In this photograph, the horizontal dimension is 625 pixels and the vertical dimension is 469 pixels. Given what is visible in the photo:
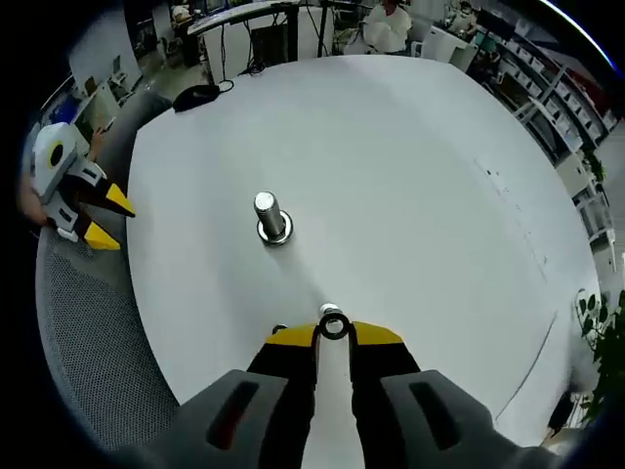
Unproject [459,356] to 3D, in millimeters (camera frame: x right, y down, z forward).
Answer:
(159, 145, 173)

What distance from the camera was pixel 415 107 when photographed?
330mm

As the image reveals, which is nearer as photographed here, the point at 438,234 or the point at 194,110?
the point at 438,234

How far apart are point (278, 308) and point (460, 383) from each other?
0.24 metres

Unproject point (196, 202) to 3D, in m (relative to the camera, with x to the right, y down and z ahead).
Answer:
(-0.162, -0.040, 0.221)

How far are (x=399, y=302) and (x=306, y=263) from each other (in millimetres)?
105

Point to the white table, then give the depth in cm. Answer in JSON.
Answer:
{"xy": [411, 176], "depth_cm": 25.7}

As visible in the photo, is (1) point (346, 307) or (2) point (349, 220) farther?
(2) point (349, 220)

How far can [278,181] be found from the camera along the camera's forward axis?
0.782 ft

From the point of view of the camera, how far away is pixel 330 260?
208 millimetres

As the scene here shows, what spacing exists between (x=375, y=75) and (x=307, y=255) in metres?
0.46

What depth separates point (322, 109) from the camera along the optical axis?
298 millimetres

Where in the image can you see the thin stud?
(327,313)

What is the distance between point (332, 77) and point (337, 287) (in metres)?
0.42

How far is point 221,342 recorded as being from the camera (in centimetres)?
16.7

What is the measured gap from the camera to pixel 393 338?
83mm

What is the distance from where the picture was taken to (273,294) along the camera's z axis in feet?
0.63

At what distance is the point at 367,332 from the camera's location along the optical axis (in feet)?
0.30

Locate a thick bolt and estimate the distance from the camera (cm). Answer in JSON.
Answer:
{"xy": [271, 217], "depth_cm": 16.4}
